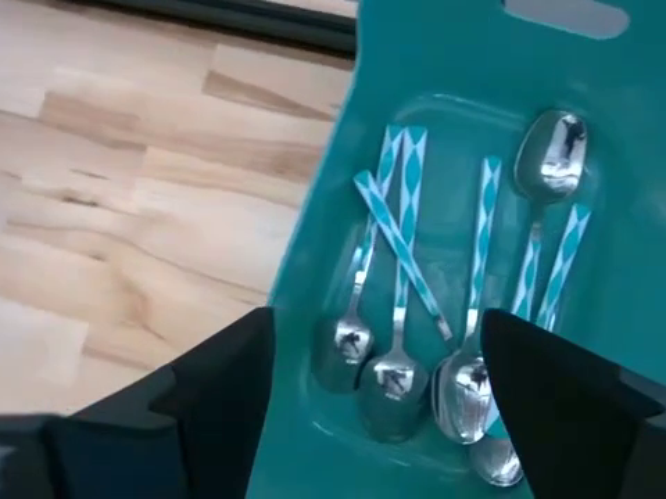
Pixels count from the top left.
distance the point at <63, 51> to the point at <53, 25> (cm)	2.5
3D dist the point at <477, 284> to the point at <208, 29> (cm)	26.8
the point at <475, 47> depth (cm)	25.8
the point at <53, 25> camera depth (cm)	34.8
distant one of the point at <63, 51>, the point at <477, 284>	point at <63, 51>
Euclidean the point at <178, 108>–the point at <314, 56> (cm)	10.6
